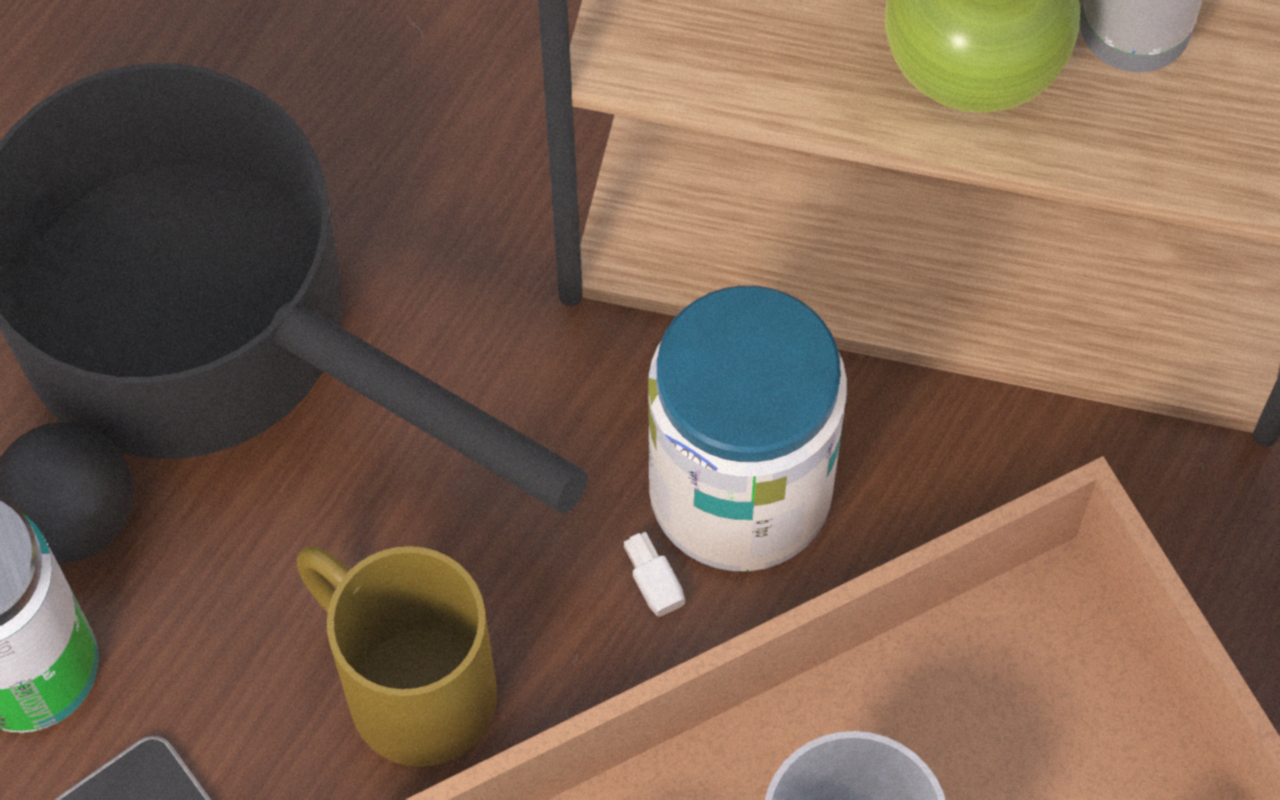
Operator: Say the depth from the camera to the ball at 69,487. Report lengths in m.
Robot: Looks like 1.38 meters.
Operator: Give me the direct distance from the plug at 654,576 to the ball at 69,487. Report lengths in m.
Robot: approx 0.28 meters
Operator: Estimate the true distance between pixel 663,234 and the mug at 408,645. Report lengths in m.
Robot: It's about 0.25 meters.
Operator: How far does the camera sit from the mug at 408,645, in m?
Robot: Estimated at 1.41 meters.
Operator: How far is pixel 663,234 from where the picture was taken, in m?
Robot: 1.49 meters, roughly.
